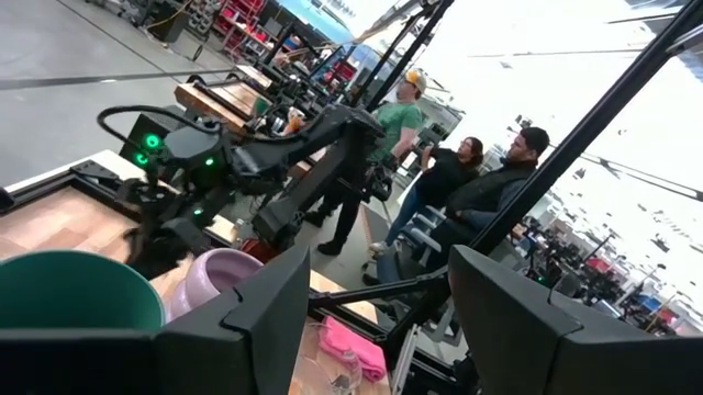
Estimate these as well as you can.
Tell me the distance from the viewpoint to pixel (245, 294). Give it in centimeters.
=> About 7 centimetres
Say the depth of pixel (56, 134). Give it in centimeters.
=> About 212 centimetres
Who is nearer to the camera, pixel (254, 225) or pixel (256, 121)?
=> Pixel (254, 225)
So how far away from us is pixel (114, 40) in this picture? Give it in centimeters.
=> About 408 centimetres
